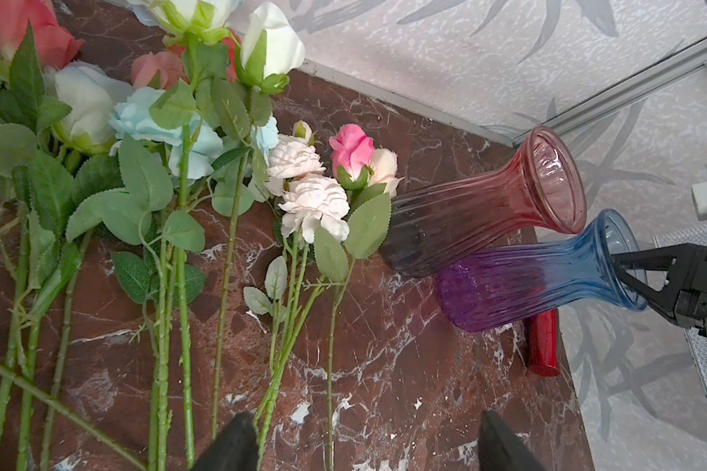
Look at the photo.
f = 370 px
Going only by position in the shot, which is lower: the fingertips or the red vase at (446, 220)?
The fingertips.
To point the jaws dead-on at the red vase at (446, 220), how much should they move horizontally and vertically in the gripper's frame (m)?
0.091 m to the right, 0.088 m down.
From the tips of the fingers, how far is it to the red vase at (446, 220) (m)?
0.320 m.
